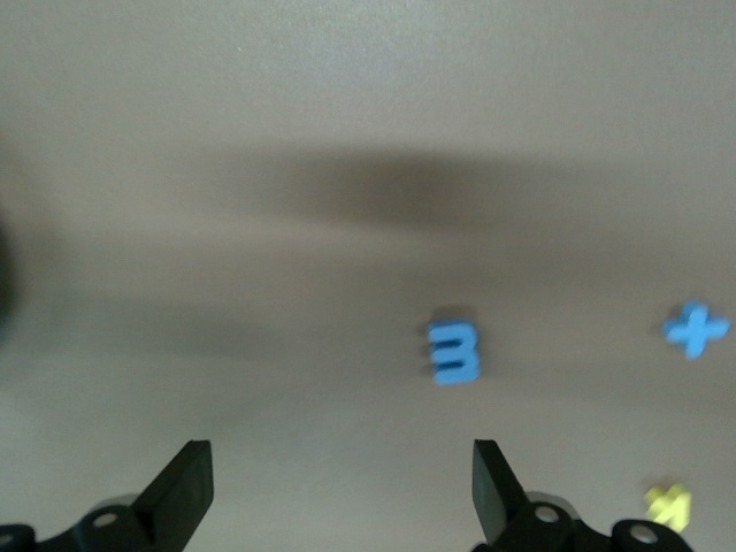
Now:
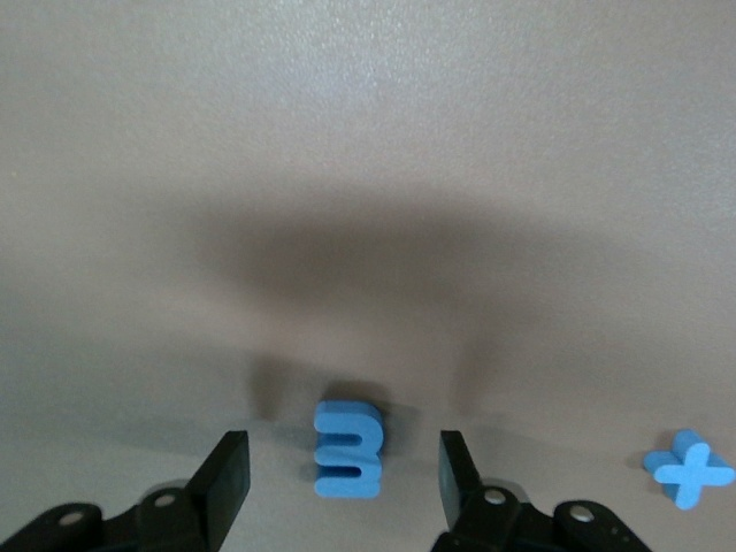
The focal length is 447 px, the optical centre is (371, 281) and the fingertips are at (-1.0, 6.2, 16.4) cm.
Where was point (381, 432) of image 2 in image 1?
[475, 333]
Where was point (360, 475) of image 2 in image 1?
[463, 366]
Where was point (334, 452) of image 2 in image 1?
[444, 353]
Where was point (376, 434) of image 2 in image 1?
[472, 335]
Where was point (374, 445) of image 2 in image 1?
[471, 343]
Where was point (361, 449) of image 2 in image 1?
[463, 348]
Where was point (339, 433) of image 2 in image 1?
[447, 340]
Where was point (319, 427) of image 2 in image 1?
[432, 338]
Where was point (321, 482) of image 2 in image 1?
[437, 375]
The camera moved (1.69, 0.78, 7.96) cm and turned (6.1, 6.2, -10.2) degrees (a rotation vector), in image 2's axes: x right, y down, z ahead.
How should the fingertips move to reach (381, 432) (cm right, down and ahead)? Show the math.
Same point in image 1: (475, 333)
Lens distortion: small
Without the rotation = (475, 333) rotated by (-6.1, -6.2, 10.2) degrees = (412, 394)
Shift in y = 394 - 432 = -38 px
Pixels from centre = 394 - 281 = 113 px
Depth = (focal length * move down - pixels from centre * move ahead) / shift = (447 * 0.78 - 113 * 7.96) / (-38) = (348.66 - 899.48) / (-38) = -550.82 / (-38) = 14.5 cm
Right of the camera = (x - centre x) * depth / focal length = (381 - 371) * 14.5 / 447 = 0.3 cm
Down from the camera = (y - centre y) * depth / focal length = (432 - 281) * 14.5 / 447 = 4.9 cm
Offset = (right, down, depth) - fingertips = (0.3, 4.9, 14.5) - (-1.0, 6.2, 16.4) = (1.3, -1.3, -1.9) cm
Between the fingers? maybe
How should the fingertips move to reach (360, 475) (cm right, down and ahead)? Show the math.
Same point in image 1: (463, 366)
Lens distortion: small
Without the rotation = (463, 366) rotated by (-6.1, -6.2, 10.2) degrees = (395, 426)
Shift in y = 426 - 475 = -49 px
Pixels from centre = 426 - 281 = 145 px
Depth = (focal length * move down - pixels from centre * move ahead) / shift = (447 * 0.78 - 145 * 7.96) / (-49) = (348.66 - 1154.2) / (-49) = -805.54 / (-49) = 16.4 cm
Right of the camera = (x - centre x) * depth / focal length = (360 - 371) * 16.4 / 447 = -0.4 cm
Down from the camera = (y - centre y) * depth / focal length = (475 - 281) * 16.4 / 447 = 7.1 cm
Offset = (right, down, depth) - fingertips = (-0.4, 7.1, 16.4) - (-1.0, 6.2, 16.4) = (0.6, 0.9, 0.0) cm
Between the fingers? yes
